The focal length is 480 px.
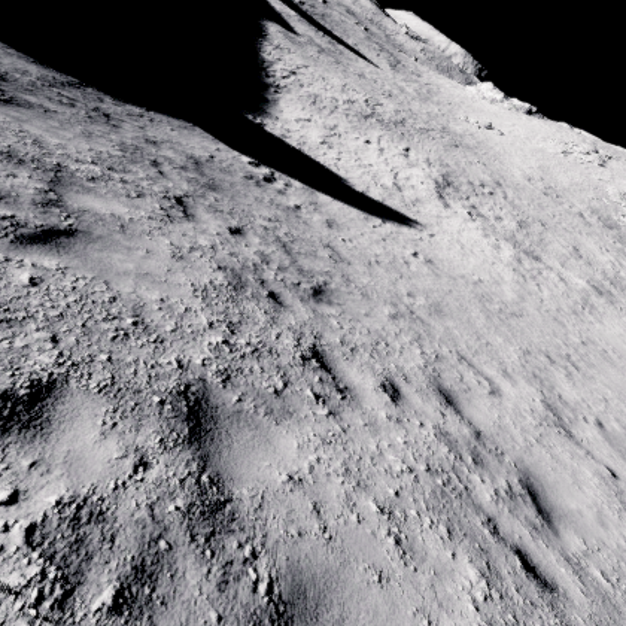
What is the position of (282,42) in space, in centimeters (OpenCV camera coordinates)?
(-241, -2181, 3661)

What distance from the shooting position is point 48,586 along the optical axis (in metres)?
2.25

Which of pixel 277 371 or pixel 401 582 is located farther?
pixel 277 371

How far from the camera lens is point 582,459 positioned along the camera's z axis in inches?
282

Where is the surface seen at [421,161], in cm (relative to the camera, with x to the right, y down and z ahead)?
(680, -949, 2856)

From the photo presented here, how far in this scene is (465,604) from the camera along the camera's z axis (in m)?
3.43

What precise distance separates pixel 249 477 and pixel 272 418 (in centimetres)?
79

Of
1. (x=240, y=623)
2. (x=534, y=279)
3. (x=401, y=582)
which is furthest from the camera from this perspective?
(x=534, y=279)

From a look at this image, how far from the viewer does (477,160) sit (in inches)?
1419

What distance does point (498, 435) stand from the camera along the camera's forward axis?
6.45m

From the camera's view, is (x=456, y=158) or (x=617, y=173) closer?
(x=456, y=158)

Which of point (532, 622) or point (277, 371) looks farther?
point (277, 371)

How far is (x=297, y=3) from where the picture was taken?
196 ft

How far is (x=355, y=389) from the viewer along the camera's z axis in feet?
18.1

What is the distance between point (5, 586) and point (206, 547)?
37.1 inches

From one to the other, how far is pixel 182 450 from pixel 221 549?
721 mm

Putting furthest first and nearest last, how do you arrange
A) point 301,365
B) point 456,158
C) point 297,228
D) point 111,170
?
point 456,158 → point 297,228 → point 111,170 → point 301,365

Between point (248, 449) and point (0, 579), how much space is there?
1.71 m

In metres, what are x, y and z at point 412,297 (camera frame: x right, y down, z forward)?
(2.33, -0.40, 10.96)

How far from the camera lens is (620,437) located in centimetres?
887

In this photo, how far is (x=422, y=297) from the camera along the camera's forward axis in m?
11.3

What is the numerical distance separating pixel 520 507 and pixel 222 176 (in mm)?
9838

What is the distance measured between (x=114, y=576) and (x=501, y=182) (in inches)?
1405
